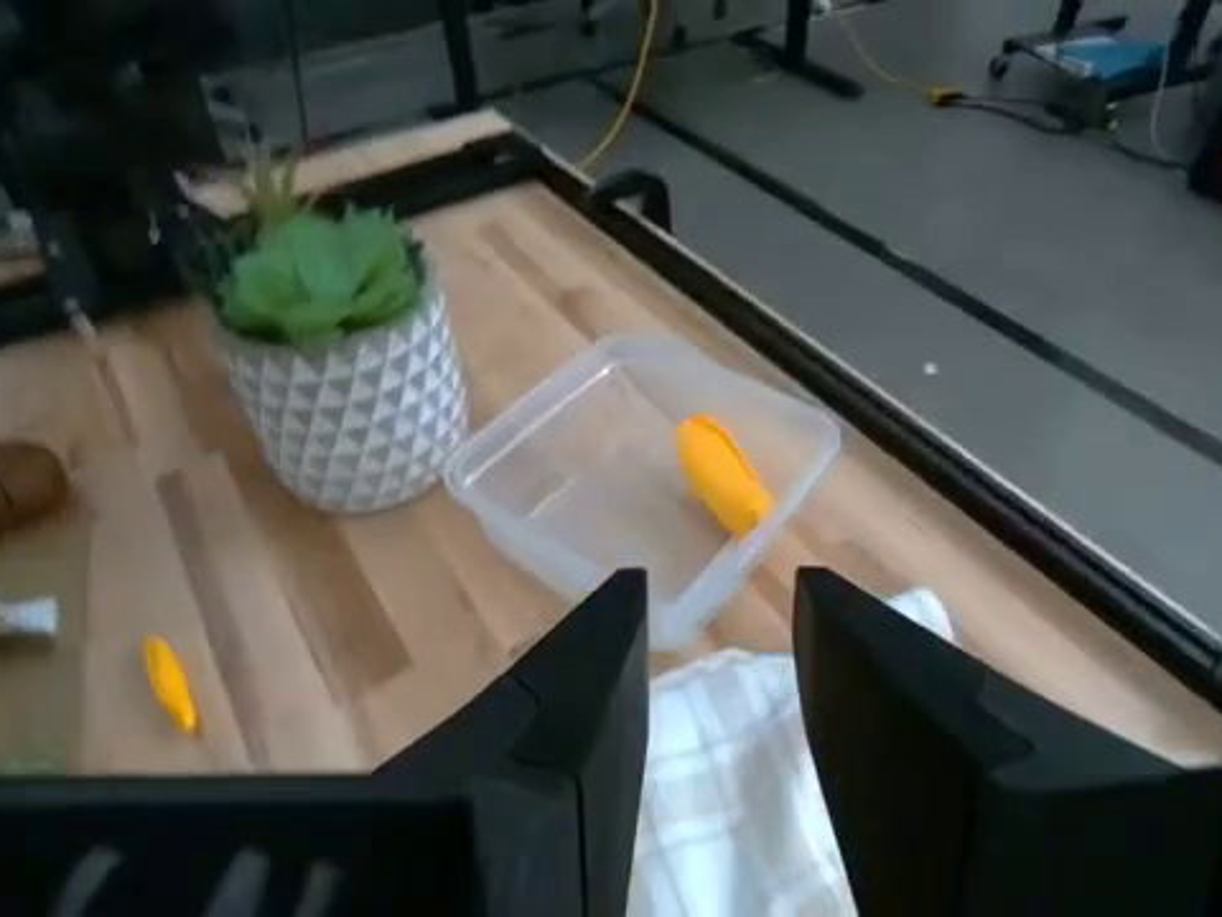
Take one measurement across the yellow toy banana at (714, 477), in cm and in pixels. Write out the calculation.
Physical size ≈ 3.8 cm
Endpoints: (693, 492), (745, 456)
Size in the image = √((745 − 693)² + (492 − 456)²) = 63 px
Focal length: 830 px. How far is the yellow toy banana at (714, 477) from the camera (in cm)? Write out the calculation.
Distance from the camera = focal length × physical size / size in the image = 830 × 3.8 / 63 = 50.1 cm
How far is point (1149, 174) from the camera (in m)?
2.691
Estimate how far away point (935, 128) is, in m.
2.959
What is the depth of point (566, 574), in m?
0.398
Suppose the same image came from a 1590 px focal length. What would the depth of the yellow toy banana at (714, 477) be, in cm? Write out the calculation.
Distance from the camera = focal length × physical size / size in the image = 1590 × 3.8 / 63 = 95.9 cm
